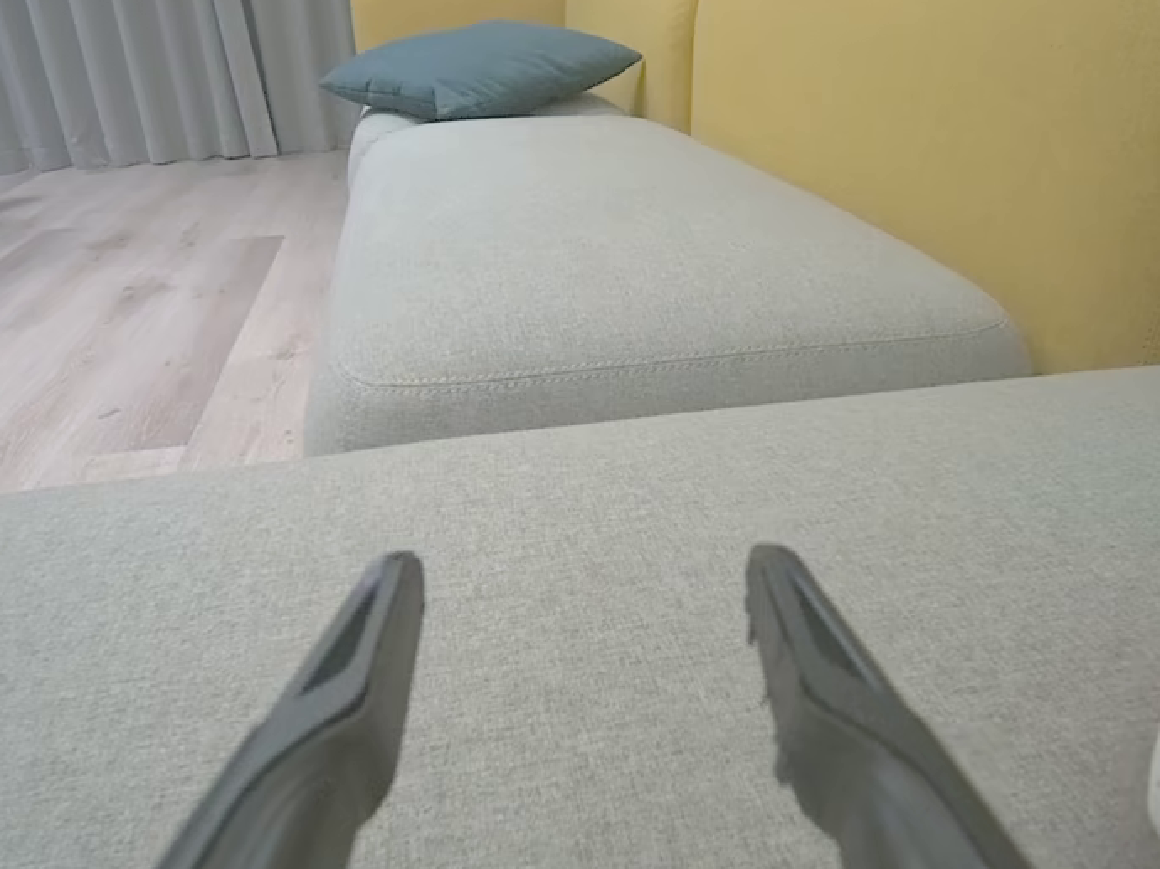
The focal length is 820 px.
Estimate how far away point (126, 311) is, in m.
1.705
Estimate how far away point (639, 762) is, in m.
0.217
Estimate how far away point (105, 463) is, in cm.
114.4
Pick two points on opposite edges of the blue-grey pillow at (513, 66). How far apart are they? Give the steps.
True span ≈ 65.3 cm
Edge pixels: (323, 79), (640, 59)
Span in the image = sqrt((640 - 323)^2 + (79 - 59)^2) = 318 px
